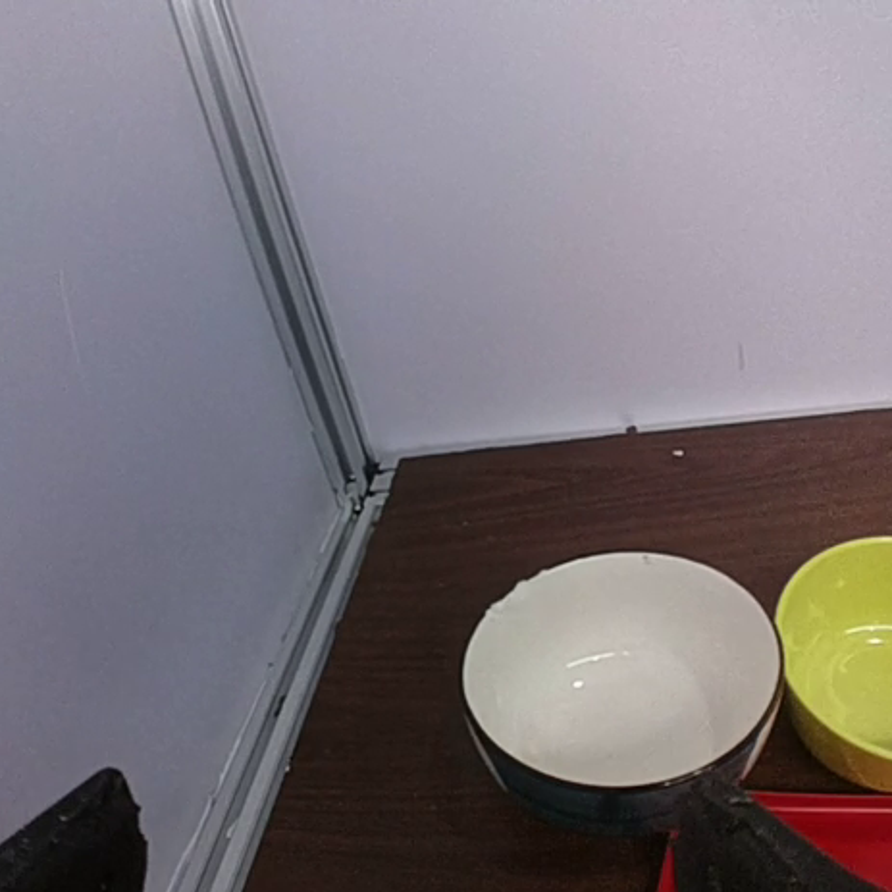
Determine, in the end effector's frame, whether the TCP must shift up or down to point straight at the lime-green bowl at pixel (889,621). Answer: Down
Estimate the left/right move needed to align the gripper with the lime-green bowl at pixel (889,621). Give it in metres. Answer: Right 0.215 metres
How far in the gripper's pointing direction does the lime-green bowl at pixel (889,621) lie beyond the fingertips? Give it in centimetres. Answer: 12.2 centimetres
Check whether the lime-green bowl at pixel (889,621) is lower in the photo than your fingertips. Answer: No
